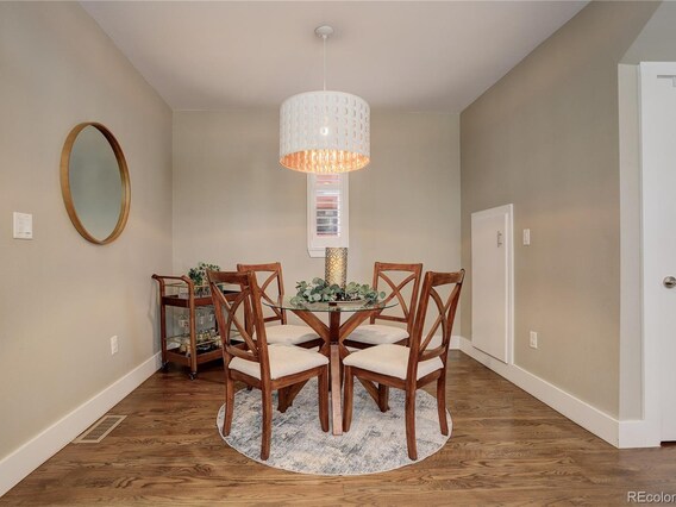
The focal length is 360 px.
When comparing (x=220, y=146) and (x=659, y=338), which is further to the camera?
(x=220, y=146)

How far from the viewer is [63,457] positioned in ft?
5.80

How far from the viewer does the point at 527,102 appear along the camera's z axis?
273 cm

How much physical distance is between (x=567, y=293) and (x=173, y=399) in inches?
107

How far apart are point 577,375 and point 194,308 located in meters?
2.68

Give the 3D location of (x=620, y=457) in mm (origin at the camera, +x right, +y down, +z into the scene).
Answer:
(1407, 1018, 1865)

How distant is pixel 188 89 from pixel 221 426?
275cm

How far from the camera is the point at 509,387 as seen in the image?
110 inches

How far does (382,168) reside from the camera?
3789mm

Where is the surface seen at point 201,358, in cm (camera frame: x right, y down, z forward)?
(-113, 87, 295)

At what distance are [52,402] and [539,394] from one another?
9.76 feet

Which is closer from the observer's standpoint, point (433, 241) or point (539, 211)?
point (539, 211)

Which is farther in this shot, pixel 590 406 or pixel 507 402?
pixel 507 402

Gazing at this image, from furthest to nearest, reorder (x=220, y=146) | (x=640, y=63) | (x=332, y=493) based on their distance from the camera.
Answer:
(x=220, y=146), (x=640, y=63), (x=332, y=493)

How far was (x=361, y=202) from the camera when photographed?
3765mm

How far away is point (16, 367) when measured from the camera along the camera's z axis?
1583 mm

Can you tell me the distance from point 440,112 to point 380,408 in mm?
3006

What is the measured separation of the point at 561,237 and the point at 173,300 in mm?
2900

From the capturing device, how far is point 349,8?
2.13 metres

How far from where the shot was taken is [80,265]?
2063 mm

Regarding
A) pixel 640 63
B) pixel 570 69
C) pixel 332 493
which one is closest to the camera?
pixel 332 493

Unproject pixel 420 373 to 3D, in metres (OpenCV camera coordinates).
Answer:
(0.42, 0.61, 1.88)

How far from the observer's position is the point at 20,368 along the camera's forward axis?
1.61 m
